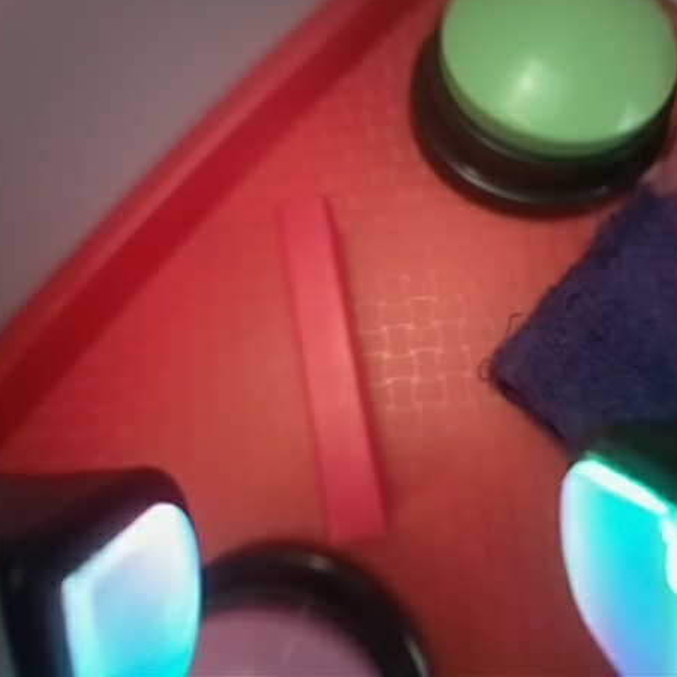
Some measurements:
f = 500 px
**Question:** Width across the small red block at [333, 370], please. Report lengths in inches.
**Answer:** 0.6 inches or so.

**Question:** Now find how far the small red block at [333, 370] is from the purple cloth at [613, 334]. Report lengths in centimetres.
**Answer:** Close to 8.0 centimetres.

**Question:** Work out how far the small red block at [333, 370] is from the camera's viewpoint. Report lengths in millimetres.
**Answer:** Looks like 130 millimetres.

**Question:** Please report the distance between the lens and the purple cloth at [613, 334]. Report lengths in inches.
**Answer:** The purple cloth at [613, 334] sits about 5.5 inches away.

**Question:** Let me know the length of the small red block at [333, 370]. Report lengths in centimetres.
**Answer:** close to 9.1 centimetres

